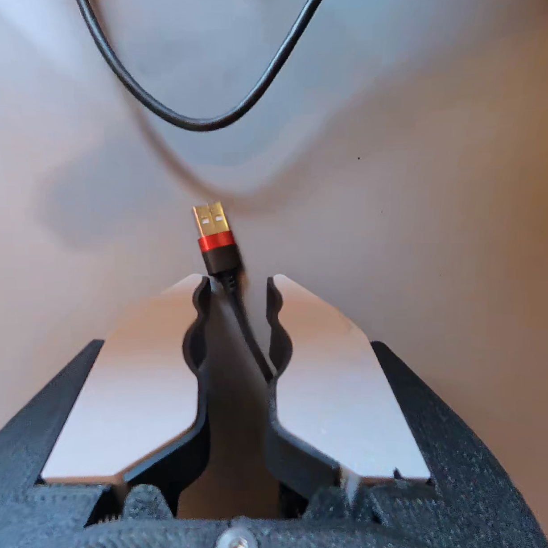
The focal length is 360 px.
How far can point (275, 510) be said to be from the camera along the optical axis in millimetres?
143

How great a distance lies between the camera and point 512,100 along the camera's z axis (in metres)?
0.18

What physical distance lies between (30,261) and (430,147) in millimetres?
175

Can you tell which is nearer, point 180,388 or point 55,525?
point 55,525

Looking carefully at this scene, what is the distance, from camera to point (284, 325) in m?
0.10

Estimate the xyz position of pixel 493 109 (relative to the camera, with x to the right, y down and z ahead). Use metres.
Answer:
(0.095, -0.071, 0.177)

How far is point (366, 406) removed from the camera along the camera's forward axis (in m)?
0.08

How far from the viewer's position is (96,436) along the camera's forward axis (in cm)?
6.4

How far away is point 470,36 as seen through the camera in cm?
17.8

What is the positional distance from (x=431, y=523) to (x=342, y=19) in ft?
0.60

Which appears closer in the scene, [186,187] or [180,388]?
[180,388]

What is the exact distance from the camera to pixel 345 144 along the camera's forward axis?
0.16 metres

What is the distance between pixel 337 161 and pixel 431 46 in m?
0.07

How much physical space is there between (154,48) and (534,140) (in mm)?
170

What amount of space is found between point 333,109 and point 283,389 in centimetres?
12.9

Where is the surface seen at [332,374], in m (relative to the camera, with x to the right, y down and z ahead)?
(0.013, 0.024, 0.084)

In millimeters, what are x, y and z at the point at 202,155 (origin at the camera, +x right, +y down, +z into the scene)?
(-31, -48, 151)

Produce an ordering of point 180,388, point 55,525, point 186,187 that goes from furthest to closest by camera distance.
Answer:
point 186,187
point 180,388
point 55,525

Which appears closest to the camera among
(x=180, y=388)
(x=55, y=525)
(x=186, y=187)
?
(x=55, y=525)

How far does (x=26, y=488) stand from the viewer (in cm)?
5.4

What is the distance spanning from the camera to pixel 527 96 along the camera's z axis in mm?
180

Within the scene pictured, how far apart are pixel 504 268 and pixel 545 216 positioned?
1.19 inches
